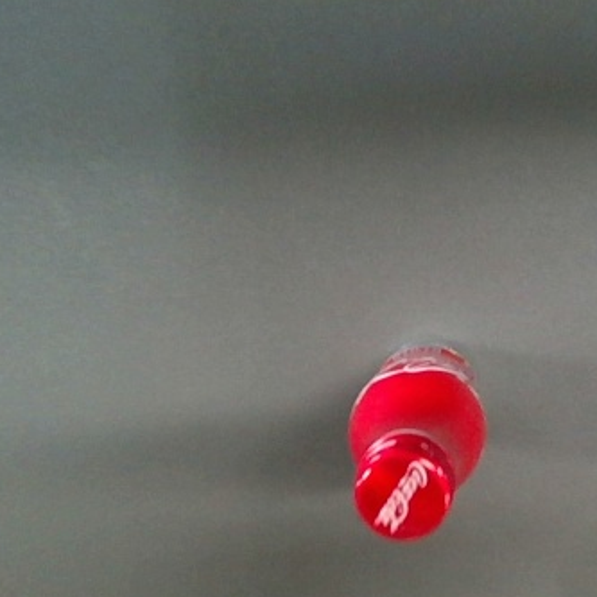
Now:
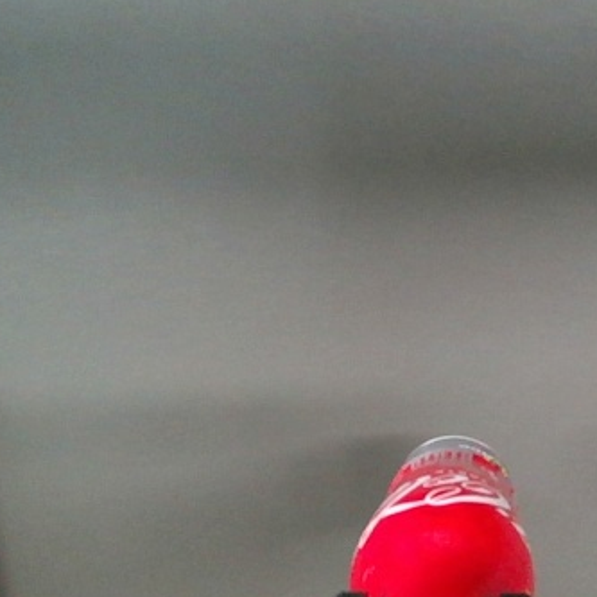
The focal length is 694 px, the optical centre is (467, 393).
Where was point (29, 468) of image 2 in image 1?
out of view
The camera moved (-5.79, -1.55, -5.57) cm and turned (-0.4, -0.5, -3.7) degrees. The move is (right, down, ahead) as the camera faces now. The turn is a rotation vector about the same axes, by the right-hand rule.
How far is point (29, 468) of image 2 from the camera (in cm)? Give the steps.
Match in image 1: out of view, so can't triangulate
Depth by eye: about 41.1 cm
